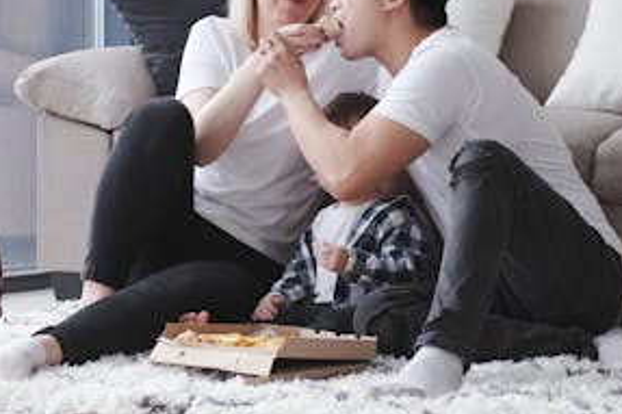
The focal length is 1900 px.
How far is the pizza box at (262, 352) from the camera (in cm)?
312.1
